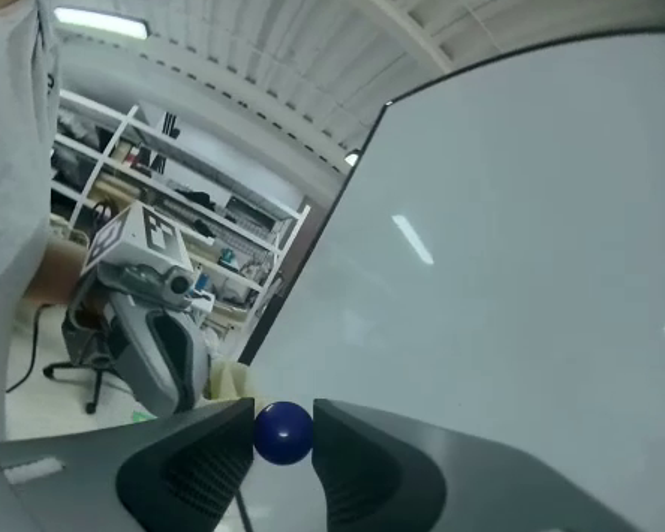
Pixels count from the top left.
Depth to the spot at <261, 364>, please.

394 mm

Which has the lower depth value, the blue magnet at <282, 433> or the spot at <301, 134>?

The blue magnet at <282, 433>

Find the distance between the spot at <403, 309> and the camera.

259 mm

